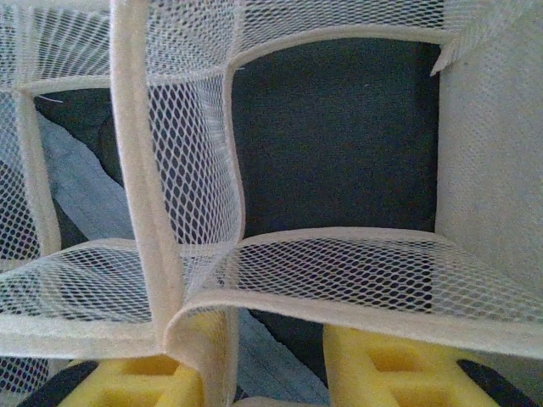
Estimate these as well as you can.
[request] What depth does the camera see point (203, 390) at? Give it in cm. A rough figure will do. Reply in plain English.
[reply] 6 cm or so.
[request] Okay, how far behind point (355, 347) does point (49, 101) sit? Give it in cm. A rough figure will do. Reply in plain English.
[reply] Around 8 cm deeper.
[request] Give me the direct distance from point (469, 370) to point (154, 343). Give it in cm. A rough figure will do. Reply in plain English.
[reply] roughly 6 cm
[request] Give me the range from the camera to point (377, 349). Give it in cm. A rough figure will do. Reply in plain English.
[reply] That's 7 cm.
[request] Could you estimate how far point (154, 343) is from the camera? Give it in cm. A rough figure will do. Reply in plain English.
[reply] Maybe 6 cm.
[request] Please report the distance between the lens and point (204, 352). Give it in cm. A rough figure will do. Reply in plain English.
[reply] The camera is 7 cm from point (204, 352).
